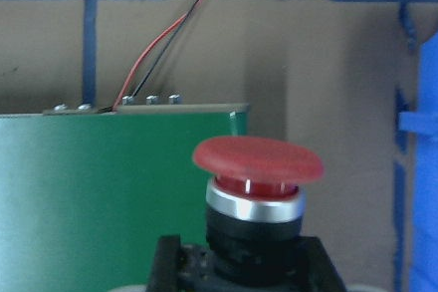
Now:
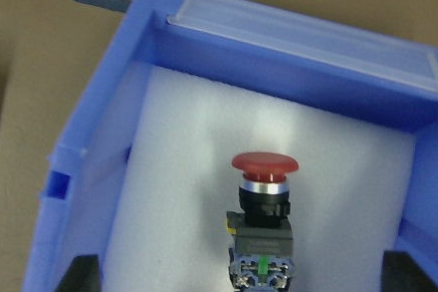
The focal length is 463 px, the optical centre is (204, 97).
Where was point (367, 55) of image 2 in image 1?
out of view
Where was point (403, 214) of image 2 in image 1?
out of view
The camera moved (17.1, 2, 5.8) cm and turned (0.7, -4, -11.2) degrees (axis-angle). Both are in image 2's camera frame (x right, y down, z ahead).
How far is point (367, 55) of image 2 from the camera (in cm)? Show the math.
In image 1: out of view, so can't triangulate
Depth ≈ 25.5 cm
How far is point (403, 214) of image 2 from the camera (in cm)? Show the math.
In image 1: out of view, so can't triangulate
Depth ≈ 28.4 cm
